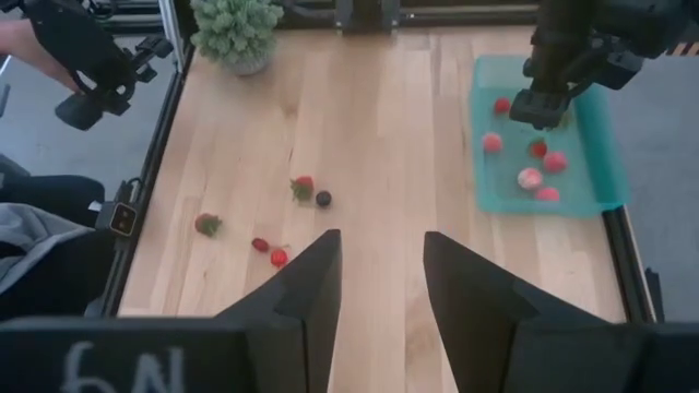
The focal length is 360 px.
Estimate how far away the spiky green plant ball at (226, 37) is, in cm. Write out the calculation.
Actual size: about 13.5 cm
Edge pixels: (191, 37), (273, 37)
Size in the image = 273 - 191 = 82 px
Distance = focal length * actual size / size in the image = 360 * 13.5 / 82 = 59.3 cm
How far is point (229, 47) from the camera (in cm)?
57.8
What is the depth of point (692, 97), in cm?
149.1
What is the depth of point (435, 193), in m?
0.550
